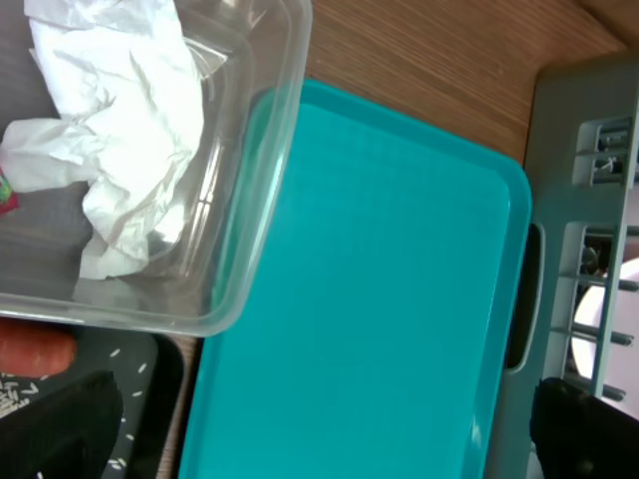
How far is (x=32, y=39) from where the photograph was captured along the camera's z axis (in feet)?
0.746

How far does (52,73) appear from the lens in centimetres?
23.6

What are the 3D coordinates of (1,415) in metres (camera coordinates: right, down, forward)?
(-0.185, 0.103, 0.253)

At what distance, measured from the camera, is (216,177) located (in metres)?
0.304

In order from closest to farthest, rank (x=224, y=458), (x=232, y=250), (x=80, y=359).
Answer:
(x=232, y=250), (x=80, y=359), (x=224, y=458)

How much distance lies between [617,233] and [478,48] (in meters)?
0.212

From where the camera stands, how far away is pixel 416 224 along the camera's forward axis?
1.272 ft

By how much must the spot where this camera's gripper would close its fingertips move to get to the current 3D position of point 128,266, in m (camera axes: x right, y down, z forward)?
(-0.112, -0.018, 0.159)

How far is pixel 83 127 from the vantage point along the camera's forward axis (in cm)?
24.3

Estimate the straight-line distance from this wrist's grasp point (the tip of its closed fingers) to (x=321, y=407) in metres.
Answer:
0.280

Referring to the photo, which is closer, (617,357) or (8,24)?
(8,24)

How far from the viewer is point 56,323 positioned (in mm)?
256

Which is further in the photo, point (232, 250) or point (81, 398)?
point (232, 250)

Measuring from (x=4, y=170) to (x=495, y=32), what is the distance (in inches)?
16.76

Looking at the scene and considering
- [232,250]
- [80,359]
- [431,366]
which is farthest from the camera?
[431,366]

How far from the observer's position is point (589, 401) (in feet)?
0.255

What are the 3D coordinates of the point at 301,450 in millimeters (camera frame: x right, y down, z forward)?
(-14, 171, 349)

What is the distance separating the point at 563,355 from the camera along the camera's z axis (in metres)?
0.397

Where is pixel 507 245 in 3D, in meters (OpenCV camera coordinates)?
(0.192, 0.006, 0.437)

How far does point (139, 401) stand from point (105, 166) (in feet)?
0.505

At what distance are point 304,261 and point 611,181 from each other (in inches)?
11.19

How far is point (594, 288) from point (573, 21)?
0.302 meters

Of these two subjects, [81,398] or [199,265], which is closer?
[81,398]

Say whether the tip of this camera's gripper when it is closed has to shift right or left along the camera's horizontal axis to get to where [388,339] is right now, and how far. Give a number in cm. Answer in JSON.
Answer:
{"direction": "right", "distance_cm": 6.0}

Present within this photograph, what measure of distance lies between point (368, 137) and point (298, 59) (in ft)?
0.494

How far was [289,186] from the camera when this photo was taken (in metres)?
0.330

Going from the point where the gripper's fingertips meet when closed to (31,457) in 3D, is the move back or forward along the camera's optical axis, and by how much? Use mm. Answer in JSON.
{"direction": "back", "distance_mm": 26}
